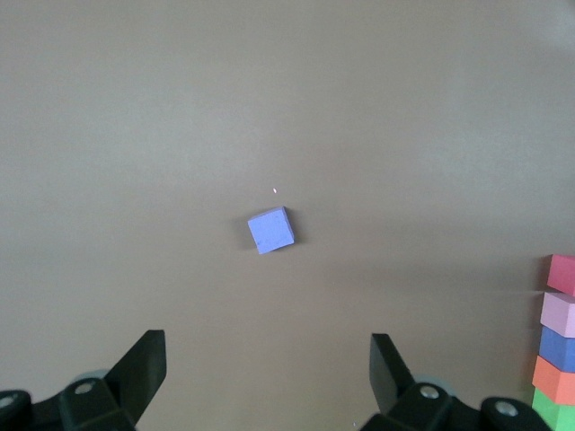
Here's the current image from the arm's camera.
Looking at this photo, what's the depth of pixel (245, 314) (cm)? No need to be exact. 65 centimeters from the camera.
From this vantage point, how far off is pixel (500, 103) (cm)? No need to be exact. It's 60 centimeters away.
How far away from the viewer does pixel (9, 181) sit (cm)? No need to be exact. Around 63 centimeters.
What distance is pixel (373, 132) from the camera at (cm)? No need to be exact. Pixel (373, 132) sits about 61 centimeters away.
Depth estimate for pixel (303, 361), please. Answer in cm. No need to be exact. It's roughly 66 centimeters from the lens.
What is the true 3D distance from pixel (303, 361) to pixel (9, 181) (cm)? No need to be exact. Roughly 64 centimeters in a straight line.
